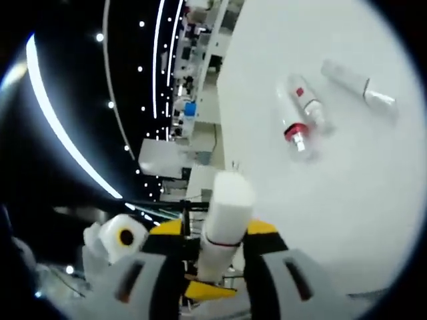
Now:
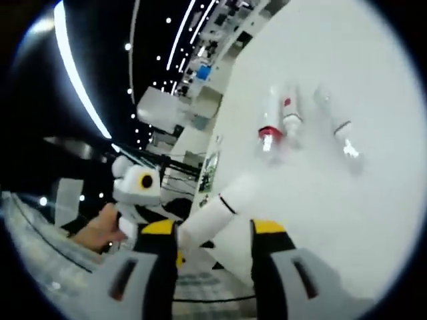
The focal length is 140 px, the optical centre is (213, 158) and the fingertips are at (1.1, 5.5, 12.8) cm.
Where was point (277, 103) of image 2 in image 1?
[289, 98]
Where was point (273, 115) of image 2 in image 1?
[292, 111]
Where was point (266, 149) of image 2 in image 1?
[301, 148]
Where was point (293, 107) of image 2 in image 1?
[309, 93]
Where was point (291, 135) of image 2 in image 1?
[320, 121]
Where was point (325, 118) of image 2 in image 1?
[342, 89]
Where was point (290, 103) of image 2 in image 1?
[303, 91]
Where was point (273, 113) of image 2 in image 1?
[291, 110]
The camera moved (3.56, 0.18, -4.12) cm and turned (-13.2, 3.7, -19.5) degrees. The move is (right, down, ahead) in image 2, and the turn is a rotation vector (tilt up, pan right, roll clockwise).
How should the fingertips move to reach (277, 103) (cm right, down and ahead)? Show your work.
Same point in image 1: (289, 98)
Lens distortion: too large to triangulate
Estimated depth ≈ 22.9 cm
Right of the camera ≈ 12.0 cm
Down from the camera ≈ -10.6 cm
From the fingertips = (right, down, depth) − fingertips = (12.0, -10.6, 22.9) − (1.1, 5.5, 12.8) = (10.9, -16.1, 10.1) cm
If I closed now, would that point be between the fingertips? no
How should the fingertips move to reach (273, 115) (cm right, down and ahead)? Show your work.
Same point in image 1: (292, 111)
Lens distortion: too large to triangulate
Estimated depth ≈ 22.5 cm
Right of the camera ≈ 10.6 cm
Down from the camera ≈ -7.7 cm
From the fingertips = (right, down, depth) − fingertips = (10.6, -7.7, 22.5) − (1.1, 5.5, 12.8) = (9.5, -13.2, 9.7) cm
If I closed now, would that point be between the fingertips? no
